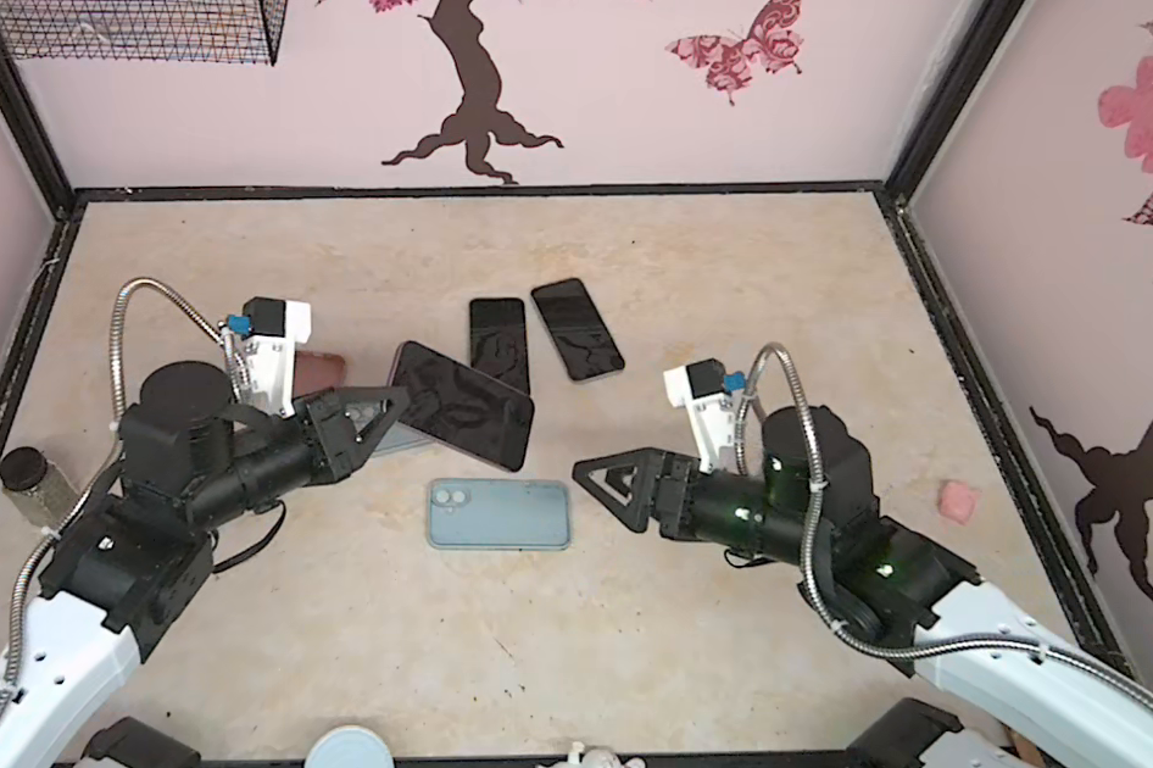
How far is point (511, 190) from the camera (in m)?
1.257
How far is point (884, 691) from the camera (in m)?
0.827
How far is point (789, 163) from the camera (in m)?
1.262
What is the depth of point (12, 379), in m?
1.105
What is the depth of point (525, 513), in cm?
93.4
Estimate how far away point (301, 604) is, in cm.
88.4
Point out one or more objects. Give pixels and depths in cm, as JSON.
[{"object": "black phone tilted middle", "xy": [573, 321], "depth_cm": 108.3}, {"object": "small pink block", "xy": [954, 499], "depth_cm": 92.7}]
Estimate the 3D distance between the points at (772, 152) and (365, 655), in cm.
86.2
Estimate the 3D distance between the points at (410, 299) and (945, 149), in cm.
74.9
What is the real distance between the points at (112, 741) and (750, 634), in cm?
58.0
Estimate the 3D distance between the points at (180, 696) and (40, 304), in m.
0.583
